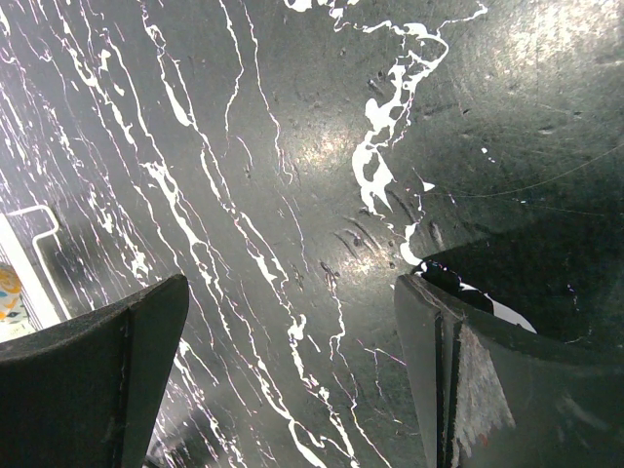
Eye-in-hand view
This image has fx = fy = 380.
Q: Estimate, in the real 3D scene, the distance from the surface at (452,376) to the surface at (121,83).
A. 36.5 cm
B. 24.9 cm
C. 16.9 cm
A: B
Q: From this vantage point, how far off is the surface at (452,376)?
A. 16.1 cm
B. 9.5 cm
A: B
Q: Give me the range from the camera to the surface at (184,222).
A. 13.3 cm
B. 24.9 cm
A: B
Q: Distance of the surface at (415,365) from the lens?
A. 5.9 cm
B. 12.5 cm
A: B
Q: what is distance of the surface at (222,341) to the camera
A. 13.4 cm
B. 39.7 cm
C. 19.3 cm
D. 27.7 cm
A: D
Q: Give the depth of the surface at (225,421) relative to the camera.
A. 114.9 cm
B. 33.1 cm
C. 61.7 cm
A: B
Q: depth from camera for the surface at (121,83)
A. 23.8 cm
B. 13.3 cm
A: A
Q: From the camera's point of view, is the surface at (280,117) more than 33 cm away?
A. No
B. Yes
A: A
